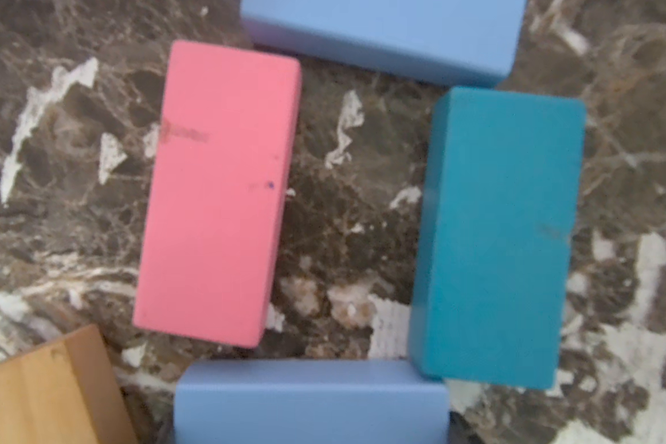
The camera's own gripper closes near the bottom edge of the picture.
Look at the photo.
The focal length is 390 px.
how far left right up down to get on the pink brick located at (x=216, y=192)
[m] 0.021 m left and 0.054 m up
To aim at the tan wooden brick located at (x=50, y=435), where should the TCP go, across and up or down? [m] 0.059 m left and 0.007 m up
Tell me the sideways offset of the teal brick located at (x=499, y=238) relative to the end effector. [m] 0.041 m right
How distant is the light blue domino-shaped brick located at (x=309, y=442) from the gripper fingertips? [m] 0.012 m
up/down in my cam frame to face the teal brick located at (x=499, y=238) up
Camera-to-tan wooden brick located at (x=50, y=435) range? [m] 0.087 m
